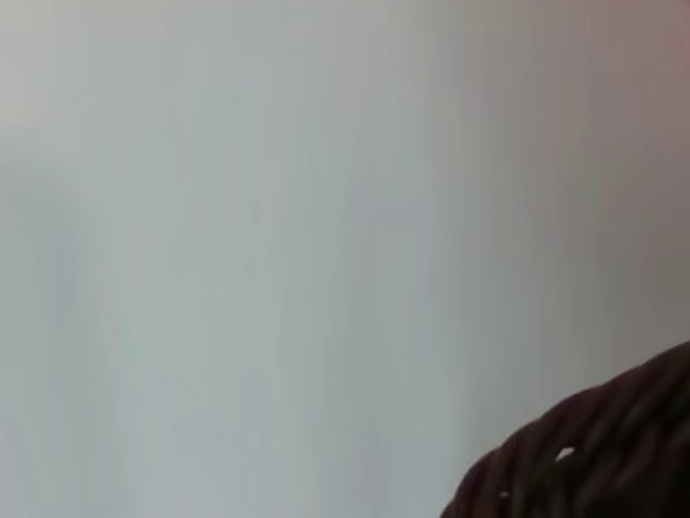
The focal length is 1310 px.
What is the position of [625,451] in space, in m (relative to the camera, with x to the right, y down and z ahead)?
(0.042, 0.029, 0.202)

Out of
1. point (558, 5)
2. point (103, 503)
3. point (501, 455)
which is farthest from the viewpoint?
point (558, 5)

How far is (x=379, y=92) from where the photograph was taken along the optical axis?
33.6cm

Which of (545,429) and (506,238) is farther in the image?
(506,238)

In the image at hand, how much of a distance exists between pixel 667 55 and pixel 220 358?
0.139 m

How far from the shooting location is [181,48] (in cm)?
33.6

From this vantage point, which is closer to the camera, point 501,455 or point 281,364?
point 501,455

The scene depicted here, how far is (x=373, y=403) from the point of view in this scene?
0.993ft

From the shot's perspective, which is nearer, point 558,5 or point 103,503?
point 103,503

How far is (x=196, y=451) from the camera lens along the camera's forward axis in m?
0.295

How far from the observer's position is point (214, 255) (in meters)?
0.315

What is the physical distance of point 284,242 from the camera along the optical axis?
317 millimetres

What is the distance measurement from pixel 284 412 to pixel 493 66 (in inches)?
4.18

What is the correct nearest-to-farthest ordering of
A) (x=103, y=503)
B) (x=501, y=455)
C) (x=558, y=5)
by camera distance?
(x=501, y=455) < (x=103, y=503) < (x=558, y=5)

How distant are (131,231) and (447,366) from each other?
0.269ft

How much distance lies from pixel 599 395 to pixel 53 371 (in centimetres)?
14.2

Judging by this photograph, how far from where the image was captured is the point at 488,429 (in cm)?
30.2

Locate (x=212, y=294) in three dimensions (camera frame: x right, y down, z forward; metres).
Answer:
(-0.031, 0.008, 0.310)

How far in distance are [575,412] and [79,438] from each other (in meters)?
0.132

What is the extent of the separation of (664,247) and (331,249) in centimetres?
8.0

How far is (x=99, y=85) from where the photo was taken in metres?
0.330

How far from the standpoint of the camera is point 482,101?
1.105ft

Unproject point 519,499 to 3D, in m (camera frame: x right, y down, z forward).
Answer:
(0.026, 0.036, 0.197)
